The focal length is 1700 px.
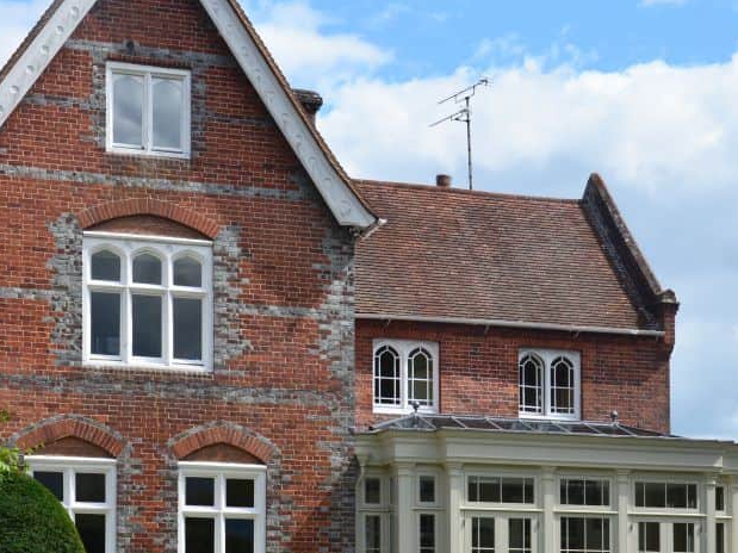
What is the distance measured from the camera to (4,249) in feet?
89.5

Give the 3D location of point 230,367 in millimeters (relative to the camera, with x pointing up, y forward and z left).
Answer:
(-1535, 28570, 2327)

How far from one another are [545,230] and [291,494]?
10.3m

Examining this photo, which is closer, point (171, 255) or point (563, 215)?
point (171, 255)

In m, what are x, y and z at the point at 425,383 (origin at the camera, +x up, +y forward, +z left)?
(-2.06, 32.77, -1.08)

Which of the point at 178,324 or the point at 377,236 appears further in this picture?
the point at 377,236

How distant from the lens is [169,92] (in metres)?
28.9

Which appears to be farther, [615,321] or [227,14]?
[615,321]

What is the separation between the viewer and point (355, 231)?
97.5 feet

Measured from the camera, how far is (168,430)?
28.0 m

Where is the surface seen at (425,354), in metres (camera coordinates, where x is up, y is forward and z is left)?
(-1.52, 32.87, -1.09)

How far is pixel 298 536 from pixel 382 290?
19.9 feet

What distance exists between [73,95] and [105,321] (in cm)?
376

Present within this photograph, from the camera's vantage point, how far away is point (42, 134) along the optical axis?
91.4 feet

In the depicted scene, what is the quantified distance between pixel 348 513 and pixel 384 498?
77 cm

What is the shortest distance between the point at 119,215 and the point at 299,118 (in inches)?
141

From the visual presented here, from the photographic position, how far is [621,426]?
33.8 metres

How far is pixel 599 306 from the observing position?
34.7 meters

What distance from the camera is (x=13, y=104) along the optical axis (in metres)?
27.6

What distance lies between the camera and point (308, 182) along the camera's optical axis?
29490 mm

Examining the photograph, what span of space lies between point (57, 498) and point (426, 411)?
8464 millimetres
